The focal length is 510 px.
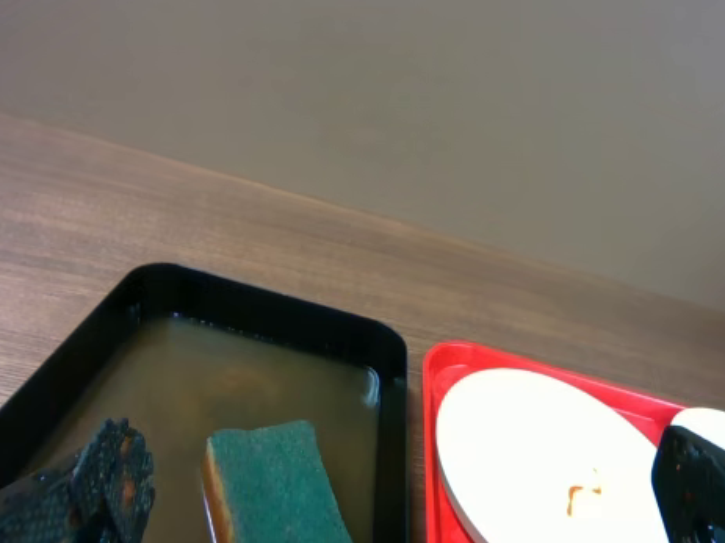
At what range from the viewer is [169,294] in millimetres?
353

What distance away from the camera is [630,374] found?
48.2 cm

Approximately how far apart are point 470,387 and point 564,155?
14.11 inches

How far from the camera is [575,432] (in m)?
0.374

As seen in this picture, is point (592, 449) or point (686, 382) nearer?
point (592, 449)

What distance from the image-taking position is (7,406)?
0.227 meters

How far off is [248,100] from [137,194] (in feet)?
0.515

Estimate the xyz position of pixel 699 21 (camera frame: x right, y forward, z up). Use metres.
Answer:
(0.361, 0.515, 0.269)

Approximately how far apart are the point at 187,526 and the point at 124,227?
282mm

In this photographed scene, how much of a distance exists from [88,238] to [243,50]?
252mm

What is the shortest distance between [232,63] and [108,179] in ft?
0.563

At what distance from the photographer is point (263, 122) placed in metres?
0.573

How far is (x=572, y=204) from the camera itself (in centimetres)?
62.2

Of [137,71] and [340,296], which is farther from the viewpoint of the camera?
[137,71]

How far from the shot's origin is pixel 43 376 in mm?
250

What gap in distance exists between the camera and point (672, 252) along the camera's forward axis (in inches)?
25.92

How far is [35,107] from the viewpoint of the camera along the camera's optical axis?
56.5cm

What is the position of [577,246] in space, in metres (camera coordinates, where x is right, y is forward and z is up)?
(0.284, 0.652, 0.033)

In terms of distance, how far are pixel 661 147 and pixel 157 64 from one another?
57.8cm

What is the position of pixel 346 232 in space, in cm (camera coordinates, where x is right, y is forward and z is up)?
(-1.6, 56.2, 4.3)

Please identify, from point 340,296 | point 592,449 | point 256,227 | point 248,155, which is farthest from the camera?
point 248,155

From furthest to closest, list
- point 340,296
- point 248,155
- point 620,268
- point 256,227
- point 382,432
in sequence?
1. point 620,268
2. point 248,155
3. point 256,227
4. point 340,296
5. point 382,432
